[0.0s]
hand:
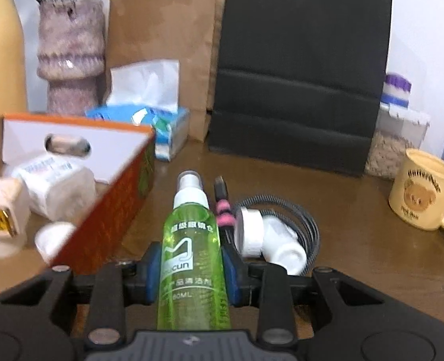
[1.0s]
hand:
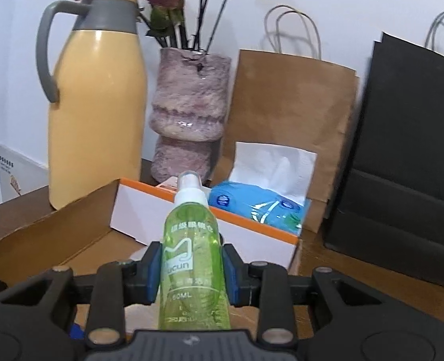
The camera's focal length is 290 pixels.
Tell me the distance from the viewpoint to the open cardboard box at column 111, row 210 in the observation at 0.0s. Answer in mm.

203

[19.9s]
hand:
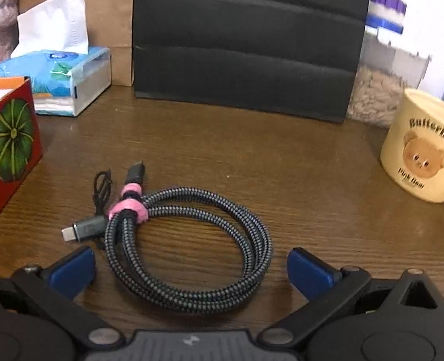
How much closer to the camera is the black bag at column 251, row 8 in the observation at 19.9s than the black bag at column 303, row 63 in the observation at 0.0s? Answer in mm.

125

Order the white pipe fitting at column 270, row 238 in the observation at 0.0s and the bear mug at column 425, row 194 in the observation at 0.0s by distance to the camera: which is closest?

white pipe fitting

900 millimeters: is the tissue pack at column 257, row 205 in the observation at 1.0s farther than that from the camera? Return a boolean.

False

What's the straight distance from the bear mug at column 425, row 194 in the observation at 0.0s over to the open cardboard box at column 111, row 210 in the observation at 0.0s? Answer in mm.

360

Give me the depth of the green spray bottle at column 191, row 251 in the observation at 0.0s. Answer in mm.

120

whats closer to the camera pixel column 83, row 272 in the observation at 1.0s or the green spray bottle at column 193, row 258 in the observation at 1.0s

green spray bottle at column 193, row 258 in the observation at 1.0s

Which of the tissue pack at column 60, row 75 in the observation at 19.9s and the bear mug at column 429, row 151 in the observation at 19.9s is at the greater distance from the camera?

tissue pack

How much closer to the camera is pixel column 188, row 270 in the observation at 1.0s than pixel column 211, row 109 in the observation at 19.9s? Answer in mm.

211

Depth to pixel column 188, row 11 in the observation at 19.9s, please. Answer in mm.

277

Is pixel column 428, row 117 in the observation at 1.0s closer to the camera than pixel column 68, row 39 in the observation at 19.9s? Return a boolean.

False

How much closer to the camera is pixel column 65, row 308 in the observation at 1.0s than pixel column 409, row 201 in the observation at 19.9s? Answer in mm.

161

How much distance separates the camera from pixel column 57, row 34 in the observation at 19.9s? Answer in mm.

278

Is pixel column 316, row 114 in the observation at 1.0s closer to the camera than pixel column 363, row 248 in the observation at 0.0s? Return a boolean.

False

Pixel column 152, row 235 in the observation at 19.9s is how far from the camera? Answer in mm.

173

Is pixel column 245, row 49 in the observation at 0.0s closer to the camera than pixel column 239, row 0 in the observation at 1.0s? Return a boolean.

True

